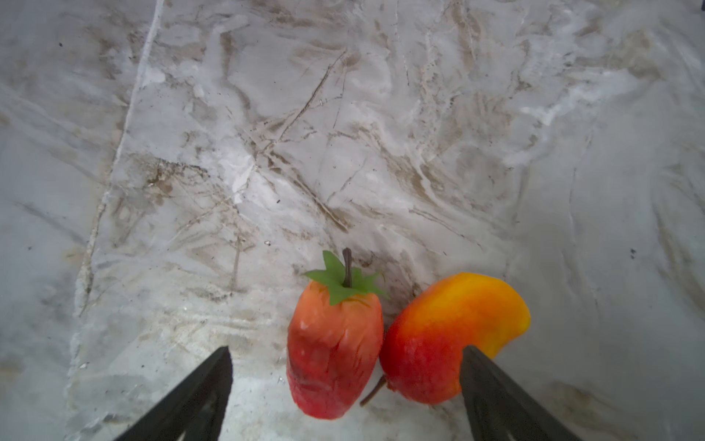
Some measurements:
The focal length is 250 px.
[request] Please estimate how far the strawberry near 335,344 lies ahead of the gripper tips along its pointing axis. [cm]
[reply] ~1.5 centimeters
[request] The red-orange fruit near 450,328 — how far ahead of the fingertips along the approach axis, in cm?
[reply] ~2.3 centimeters
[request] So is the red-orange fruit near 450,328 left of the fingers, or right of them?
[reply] right
